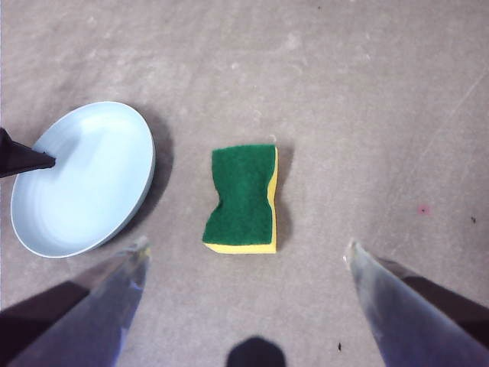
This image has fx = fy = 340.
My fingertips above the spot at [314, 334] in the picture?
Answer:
Yes
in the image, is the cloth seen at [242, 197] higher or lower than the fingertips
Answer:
Higher
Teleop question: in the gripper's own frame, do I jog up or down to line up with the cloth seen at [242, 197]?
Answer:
Down
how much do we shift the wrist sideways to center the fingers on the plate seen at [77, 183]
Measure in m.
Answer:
0.215 metres to the left
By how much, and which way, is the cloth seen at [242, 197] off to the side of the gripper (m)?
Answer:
0.007 metres to the left
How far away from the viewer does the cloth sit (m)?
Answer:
About 0.318 metres
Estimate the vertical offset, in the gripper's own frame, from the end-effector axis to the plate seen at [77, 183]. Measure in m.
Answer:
0.085 metres down
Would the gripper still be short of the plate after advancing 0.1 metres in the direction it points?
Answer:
Yes
